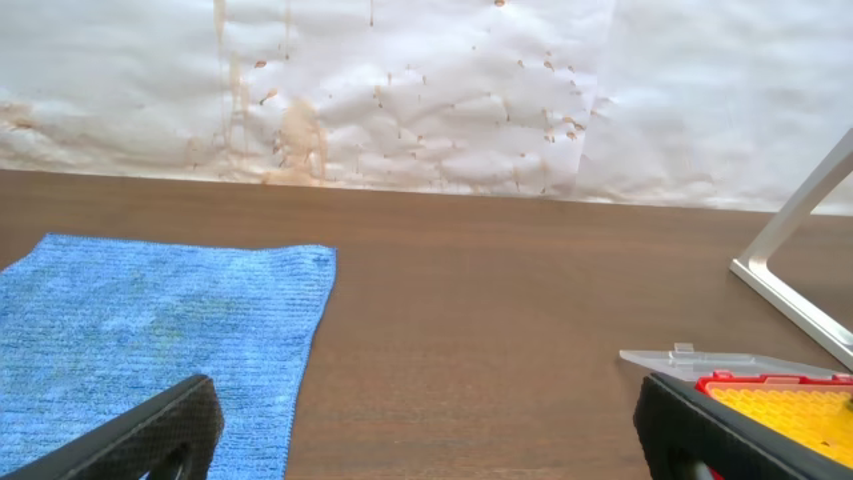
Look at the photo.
<question>State the distance between the gripper fingertips and the tip box at pixel column 781, row 399. Answer in millimeters. No need to be exact. Don't use digits.</question>
<answer>three hundred four millimetres</answer>
<question>Question for the scene: gripper goes 300 millimetres ahead in its facing direction — is the cloth at pixel column 147, row 332 still beyond it? Answer yes or no.</question>
<answer>no</answer>
<question>For alignment with the cloth at pixel column 147, row 332, is a left correction of the hand required? Answer yes or no.</question>
<answer>yes</answer>
